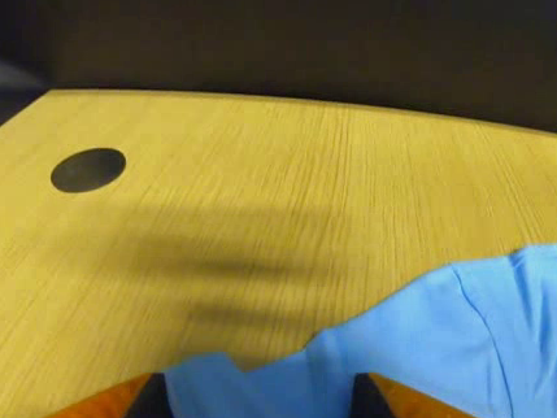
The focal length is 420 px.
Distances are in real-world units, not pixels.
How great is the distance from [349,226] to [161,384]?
0.428ft

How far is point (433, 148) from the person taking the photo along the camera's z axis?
10.69 inches

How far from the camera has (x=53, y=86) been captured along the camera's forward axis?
1.058 ft

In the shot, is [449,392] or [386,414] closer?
[386,414]

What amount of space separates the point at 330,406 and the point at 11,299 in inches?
6.24

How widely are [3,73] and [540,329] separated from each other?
439mm

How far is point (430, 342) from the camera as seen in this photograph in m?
0.157

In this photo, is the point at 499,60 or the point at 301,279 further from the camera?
the point at 499,60

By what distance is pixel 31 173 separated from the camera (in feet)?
0.811

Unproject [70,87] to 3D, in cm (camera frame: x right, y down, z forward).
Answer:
(-18.5, -12.2, 32.8)

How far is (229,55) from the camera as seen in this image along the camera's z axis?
277 millimetres

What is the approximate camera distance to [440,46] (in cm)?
23.9

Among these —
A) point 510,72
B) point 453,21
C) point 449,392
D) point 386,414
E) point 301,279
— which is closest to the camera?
point 386,414

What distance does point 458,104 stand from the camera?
287 millimetres

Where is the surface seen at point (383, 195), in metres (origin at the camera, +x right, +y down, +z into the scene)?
(0.060, -0.009, 0.237)

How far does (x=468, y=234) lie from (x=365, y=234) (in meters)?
0.059

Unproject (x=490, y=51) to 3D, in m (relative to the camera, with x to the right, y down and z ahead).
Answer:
(0.140, -0.117, 0.233)

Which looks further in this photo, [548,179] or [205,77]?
[205,77]

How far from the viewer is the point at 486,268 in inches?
7.48

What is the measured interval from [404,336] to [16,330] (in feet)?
0.569

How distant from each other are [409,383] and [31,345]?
16.1cm

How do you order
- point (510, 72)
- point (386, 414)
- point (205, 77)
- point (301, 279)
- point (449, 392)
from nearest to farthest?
point (386, 414) < point (449, 392) < point (301, 279) < point (510, 72) < point (205, 77)

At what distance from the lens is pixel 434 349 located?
0.506 ft
